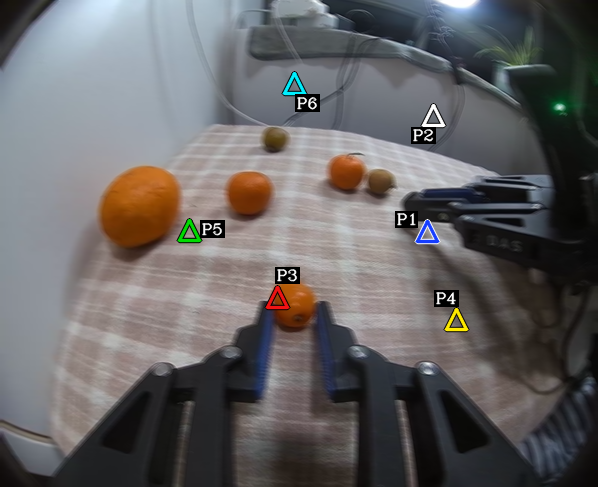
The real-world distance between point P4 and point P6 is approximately 49.3 cm.
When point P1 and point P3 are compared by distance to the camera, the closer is point P3.
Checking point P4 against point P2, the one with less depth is point P4.
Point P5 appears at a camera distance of 17.2 cm.
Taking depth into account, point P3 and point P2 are 54.7 cm apart.
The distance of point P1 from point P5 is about 21.0 cm.
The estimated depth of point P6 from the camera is 39.4 cm.
